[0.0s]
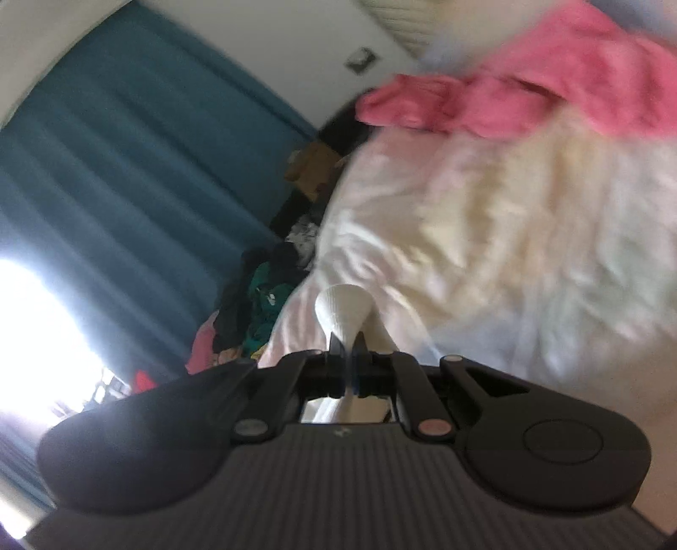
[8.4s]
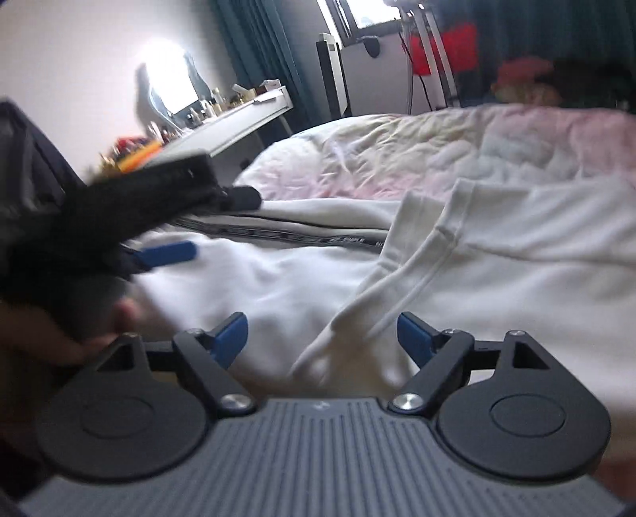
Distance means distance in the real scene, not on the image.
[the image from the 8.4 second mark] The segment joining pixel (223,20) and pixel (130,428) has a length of 94 inches.
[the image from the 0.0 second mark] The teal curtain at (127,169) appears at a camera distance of 50 inches.
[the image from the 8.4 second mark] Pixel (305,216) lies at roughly 14 inches from the camera.
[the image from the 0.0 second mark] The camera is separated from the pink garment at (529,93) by 15 inches.
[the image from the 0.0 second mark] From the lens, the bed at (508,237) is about 14 inches away.
